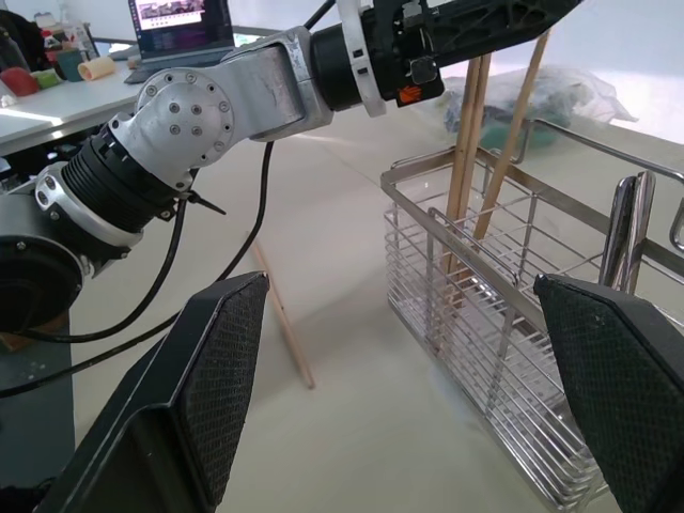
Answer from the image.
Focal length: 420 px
Is it the spot at (548, 102) or the spot at (276, 262) that's farther from the camera? -> The spot at (548, 102).
In this picture, how far from the camera is the spot at (201, 485)? -> ~2.5 inches.
What depth would a depth sensor at the camera report for the spot at (357, 300)? -> ~15.7 inches.
whether the spot at (184, 358) is farther from the viewer than the spot at (338, 381) -> No.
